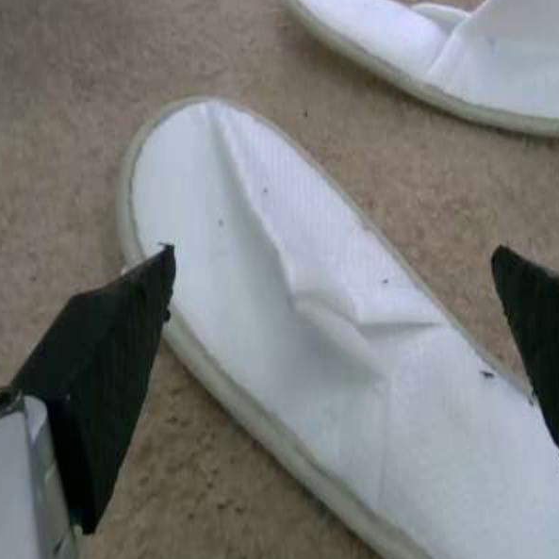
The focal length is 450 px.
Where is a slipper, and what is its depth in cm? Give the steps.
Position in the image: (335, 352)
Edge pixels: (280, 461), (441, 305)
Size in the image = √((441 − 280)² + (461 − 305)²) = 224 px
Actual size ≈ 8.0 cm
Distance from the camera = focal length × actual size / size in the image = 450 × 8.0 / 224 = 16.1 cm
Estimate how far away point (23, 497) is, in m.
0.062
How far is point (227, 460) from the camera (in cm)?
16.2
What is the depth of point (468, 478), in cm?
15.1
